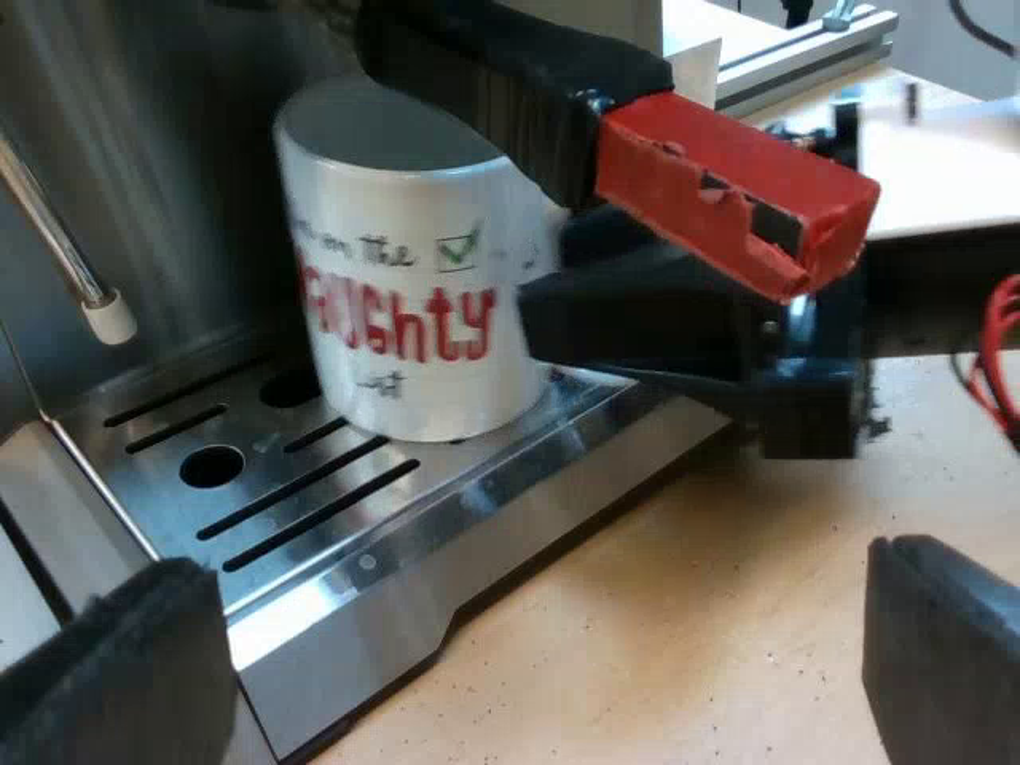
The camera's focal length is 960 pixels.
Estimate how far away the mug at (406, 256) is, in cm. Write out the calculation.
Real span ≈ 7.5 cm
Endpoints: (300, 275), (554, 231)
Apparent span = sqrt((554 - 300)^2 + (275 - 231)^2) = 258 px
Depth = focal length * real span / apparent span = 960 * 7.5 / 258 = 27.9 cm
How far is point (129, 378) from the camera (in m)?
0.330
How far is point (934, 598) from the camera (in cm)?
9.9
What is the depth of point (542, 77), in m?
0.175
